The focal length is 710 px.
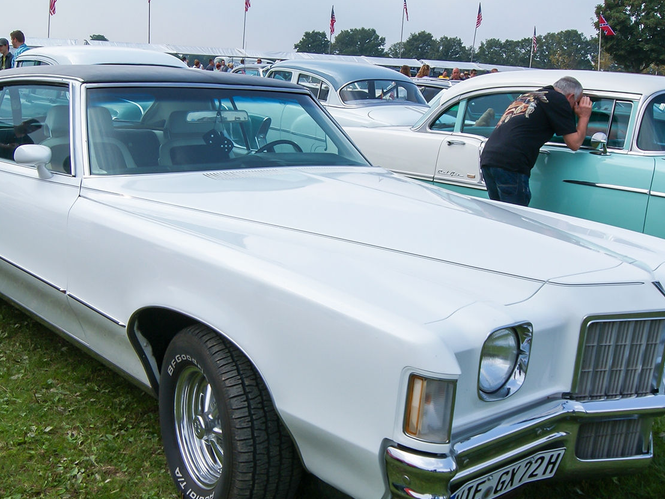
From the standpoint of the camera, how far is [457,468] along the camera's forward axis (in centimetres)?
175

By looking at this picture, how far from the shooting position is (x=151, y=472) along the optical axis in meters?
2.75

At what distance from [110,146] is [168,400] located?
1.19 meters

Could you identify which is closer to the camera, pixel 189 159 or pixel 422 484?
pixel 422 484

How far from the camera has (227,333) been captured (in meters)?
2.13

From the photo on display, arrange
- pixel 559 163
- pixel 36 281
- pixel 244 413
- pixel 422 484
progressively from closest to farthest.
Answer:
pixel 422 484, pixel 244 413, pixel 36 281, pixel 559 163

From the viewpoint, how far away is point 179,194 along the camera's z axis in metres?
2.78

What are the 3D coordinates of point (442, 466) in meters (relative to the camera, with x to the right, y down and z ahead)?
(0.27, 0.52, 1.71)

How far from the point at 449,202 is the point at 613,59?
42.8 meters

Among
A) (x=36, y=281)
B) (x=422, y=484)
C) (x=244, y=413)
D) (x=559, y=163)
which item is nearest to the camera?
(x=422, y=484)

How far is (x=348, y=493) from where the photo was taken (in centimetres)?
192

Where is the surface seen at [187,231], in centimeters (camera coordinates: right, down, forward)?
(-50, -6, 242)

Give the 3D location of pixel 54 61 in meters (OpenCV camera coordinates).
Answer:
(-3.40, -2.30, 8.59)

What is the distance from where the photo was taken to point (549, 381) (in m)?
2.02

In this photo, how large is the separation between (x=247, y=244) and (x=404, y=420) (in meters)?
0.84

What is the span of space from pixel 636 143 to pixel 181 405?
3.90m

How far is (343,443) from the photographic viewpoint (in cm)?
186

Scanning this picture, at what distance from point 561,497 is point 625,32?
4010 cm

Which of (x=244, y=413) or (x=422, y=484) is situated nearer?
(x=422, y=484)

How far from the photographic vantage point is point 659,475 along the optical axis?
290 cm

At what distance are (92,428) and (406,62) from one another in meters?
29.4

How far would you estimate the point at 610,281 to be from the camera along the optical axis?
2172 mm
